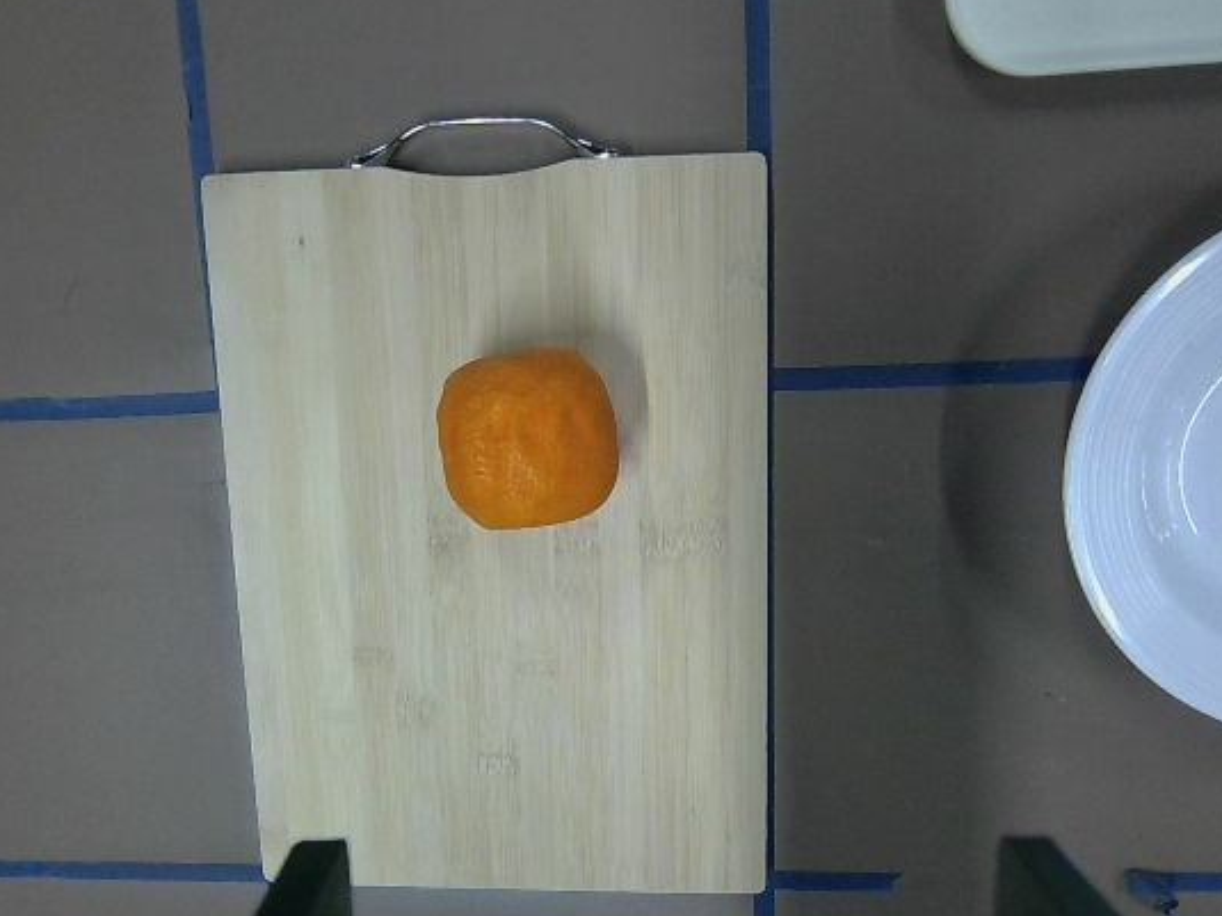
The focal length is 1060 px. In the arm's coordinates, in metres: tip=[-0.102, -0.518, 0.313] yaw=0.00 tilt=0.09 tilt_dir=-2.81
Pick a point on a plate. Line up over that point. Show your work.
Plate: pixel (1186, 442)
Going straight down, the gripper lands at: (675, 516)
Offset right in the image ~ 0.212 m
Offset up in the image ~ 0.029 m
Image right, in the arm's axes = (cos(yaw), sin(yaw)) = (cos(0.00), sin(0.00)) = (1.000, 0.000)
Image up, in the arm's axes = (-sin(yaw), cos(yaw)) = (0.000, 1.000)
Move = offset right * image right + offset up * image up = 0.212 * (1.000, 0.000) + 0.029 * (0.000, 1.000) = (0.212, 0.029) m
Goal = tip + move = (-0.102, -0.518) + (0.212, 0.029) = (0.110, -0.489) m
Distance to move = sqrt(0.212**2 + 0.029**2) = 0.214 m
Already lined up (within 0.02 m)? 0.214 >= 0.02, so no
